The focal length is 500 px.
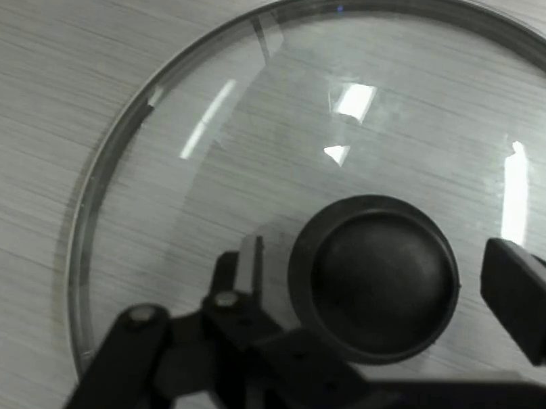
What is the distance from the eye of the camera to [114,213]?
0.229m

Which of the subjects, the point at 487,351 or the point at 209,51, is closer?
the point at 487,351

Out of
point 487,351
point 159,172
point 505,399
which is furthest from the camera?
point 159,172

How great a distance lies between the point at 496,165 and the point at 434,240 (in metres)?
0.068

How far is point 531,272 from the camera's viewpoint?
0.137m

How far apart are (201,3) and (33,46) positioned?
84 mm

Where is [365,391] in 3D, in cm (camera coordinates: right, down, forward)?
(1.6, 3.2, 8.5)

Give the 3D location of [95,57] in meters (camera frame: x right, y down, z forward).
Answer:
(-0.085, -0.070, 0.239)

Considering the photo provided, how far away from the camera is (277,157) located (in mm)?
225

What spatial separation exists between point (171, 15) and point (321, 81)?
7.9 cm

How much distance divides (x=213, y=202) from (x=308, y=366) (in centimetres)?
14.2

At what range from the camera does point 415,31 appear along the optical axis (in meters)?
0.226

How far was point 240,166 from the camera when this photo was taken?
22.7 centimetres

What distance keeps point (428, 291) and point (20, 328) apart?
0.179 m

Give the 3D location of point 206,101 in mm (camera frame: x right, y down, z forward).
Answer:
(-31, -48, 232)

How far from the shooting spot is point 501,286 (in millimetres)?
153

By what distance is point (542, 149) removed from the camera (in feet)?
0.705

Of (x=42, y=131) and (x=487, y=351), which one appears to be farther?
(x=42, y=131)

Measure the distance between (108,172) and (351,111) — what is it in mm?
115

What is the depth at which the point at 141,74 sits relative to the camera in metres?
0.236

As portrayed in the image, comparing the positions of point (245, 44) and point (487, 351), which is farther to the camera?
point (245, 44)

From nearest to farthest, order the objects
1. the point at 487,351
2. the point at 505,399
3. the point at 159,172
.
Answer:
the point at 505,399 → the point at 487,351 → the point at 159,172

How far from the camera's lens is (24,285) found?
229 mm
